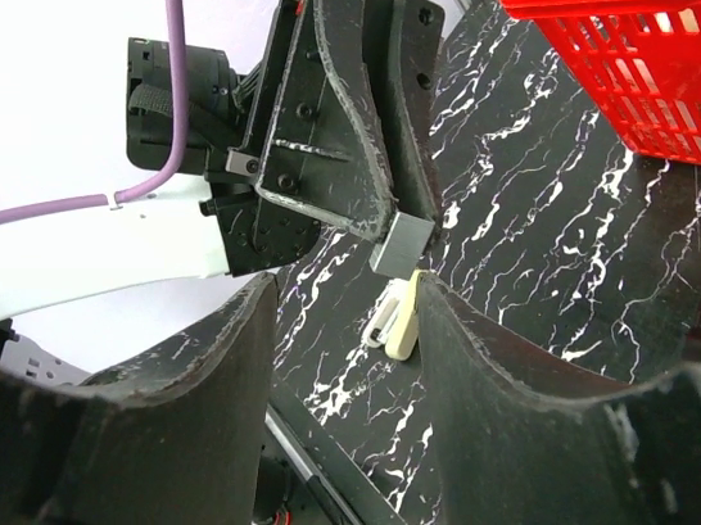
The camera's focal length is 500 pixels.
Question for the scene: gripper goes 17 centimeters ahead in its facing direction — is the red basket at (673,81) still beyond it?
Yep

Give the lateral move that would center the gripper on the red basket.
Right 23.9 centimeters

